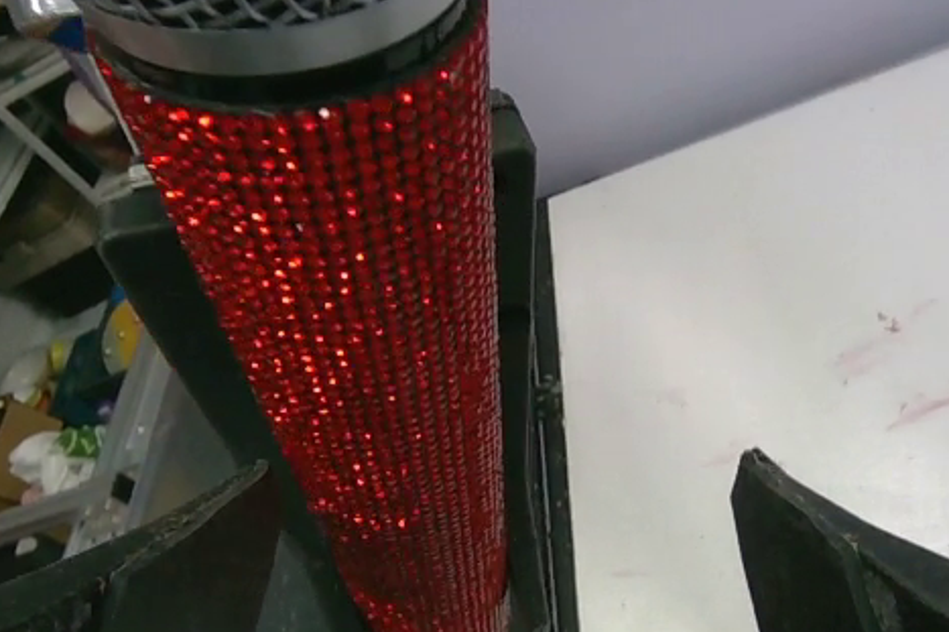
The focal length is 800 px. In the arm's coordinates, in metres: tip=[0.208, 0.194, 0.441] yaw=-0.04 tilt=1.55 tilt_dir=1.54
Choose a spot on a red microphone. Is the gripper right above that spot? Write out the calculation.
Red microphone: pixel (293, 41)
Going straight down, the gripper lands at: (507, 477)
Offset right in the image ≈ 0.022 m, ignoring height (the point only appears left of the landing spot because of the viewpoint)
Offset up in the image ≈ -0.010 m, ignoring height (the point only appears above the landing spot because of the viewpoint)
Image right, in the arm's axes = (cos(yaw), sin(yaw)) = (cos(-0.04), sin(-0.04)) = (0.999, -0.040)
Image up, in the arm's axes = (-sin(yaw), cos(yaw)) = (0.040, 0.999)
Move = offset right × image right + offset up × image up = 0.022 × (0.999, -0.040) + (-0.010) × (0.040, 0.999) = (0.022, -0.011) m
Goal = tip + move = (0.208, 0.194) + (0.022, -0.011) = (0.230, 0.183) m
Distance to move = √(0.022² + (-0.011)²) = 0.025 m
Lined up (within 0.02 m)? 0.025 ≥ 0.02, so no
